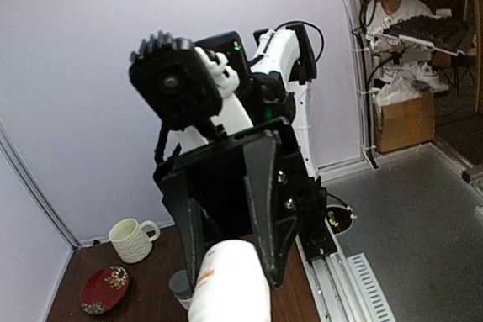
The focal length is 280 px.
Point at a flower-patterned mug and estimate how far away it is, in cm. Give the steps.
Position in the image: (130, 240)
Opposite edges: (116, 250), (155, 224)
Span in the image = sqrt((155 - 116)**2 + (250 - 224)**2) = 47 px
Real span ~ 12.6 cm
Distance = focal length * real span / span in the image = 280 * 12.6 / 47 = 75.1 cm
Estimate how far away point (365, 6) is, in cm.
49.3
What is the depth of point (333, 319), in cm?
44.7
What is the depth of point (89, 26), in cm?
54.9
